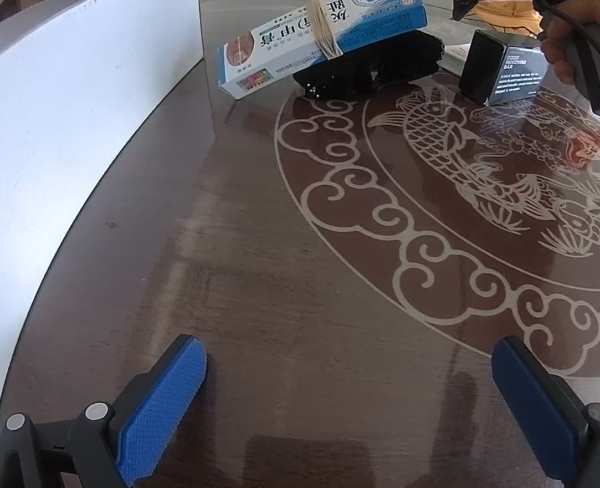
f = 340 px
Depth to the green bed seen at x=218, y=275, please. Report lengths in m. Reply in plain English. I don't see the green bed anywhere in the frame.
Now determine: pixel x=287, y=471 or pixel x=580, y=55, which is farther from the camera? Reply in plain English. Pixel x=580, y=55 lies farther out.
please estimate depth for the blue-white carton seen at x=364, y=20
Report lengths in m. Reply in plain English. 0.169 meters or so.
